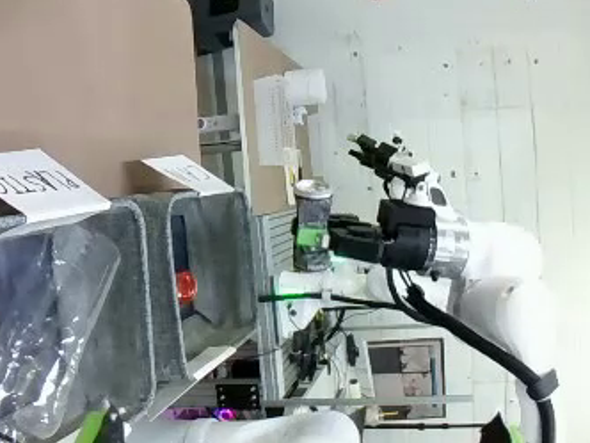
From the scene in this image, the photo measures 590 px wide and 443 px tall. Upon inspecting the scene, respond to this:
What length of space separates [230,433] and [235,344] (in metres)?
0.151

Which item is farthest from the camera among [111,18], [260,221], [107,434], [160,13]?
[260,221]

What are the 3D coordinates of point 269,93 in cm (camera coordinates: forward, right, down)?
(208.4, -8.1, -42.0)

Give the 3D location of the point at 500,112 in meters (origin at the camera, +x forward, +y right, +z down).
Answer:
(3.239, 1.075, -0.576)

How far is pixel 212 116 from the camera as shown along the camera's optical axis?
192.8 centimetres

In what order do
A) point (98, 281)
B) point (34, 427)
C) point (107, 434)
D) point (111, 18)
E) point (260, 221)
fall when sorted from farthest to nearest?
point (260, 221)
point (111, 18)
point (98, 281)
point (34, 427)
point (107, 434)

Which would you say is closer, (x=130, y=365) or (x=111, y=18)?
(x=130, y=365)

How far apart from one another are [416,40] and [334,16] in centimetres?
46.9

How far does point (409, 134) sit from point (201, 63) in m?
1.713

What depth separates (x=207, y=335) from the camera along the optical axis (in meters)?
0.937

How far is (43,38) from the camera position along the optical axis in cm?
65.0

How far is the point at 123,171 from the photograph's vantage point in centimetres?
81.8

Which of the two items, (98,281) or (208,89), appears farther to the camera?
(208,89)

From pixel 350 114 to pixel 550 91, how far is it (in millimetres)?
1078

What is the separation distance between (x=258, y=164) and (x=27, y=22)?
1.329 metres

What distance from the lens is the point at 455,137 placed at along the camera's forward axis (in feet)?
10.865

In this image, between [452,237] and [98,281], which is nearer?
[98,281]

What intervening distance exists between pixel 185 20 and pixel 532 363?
763 mm

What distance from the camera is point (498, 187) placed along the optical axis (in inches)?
128.63

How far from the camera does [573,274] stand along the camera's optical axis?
3182 millimetres

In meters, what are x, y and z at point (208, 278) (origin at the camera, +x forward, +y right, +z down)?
(0.992, -0.134, 0.088)

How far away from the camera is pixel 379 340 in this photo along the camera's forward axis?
8.915ft

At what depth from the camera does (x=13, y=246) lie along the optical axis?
57.4 centimetres
